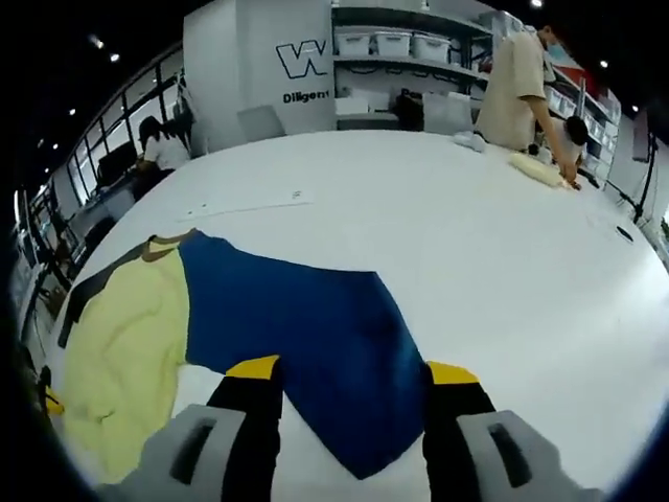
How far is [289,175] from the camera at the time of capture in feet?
1.391

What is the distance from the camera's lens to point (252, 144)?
745 mm

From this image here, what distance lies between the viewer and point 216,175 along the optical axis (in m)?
0.504

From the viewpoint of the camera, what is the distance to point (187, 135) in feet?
4.877

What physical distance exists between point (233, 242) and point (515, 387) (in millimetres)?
351

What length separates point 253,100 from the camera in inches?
69.64

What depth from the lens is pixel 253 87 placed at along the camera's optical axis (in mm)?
1667

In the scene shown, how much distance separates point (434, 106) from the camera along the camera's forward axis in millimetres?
1315

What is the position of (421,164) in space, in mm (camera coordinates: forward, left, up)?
(446, -169, 221)

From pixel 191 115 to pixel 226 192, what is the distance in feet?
7.356

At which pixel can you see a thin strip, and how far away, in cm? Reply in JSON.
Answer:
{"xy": [257, 201], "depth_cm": 34.7}

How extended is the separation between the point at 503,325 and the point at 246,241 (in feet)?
1.015

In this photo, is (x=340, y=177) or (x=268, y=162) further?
(x=268, y=162)

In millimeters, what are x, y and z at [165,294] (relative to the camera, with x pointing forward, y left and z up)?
(200, 223, -40)

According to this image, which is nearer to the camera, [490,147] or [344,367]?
[344,367]

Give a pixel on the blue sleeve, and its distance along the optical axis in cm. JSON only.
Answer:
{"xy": [314, 335], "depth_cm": 16.7}

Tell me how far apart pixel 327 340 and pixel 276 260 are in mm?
114

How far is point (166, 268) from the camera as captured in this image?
23.2 cm

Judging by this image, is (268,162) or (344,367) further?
(268,162)
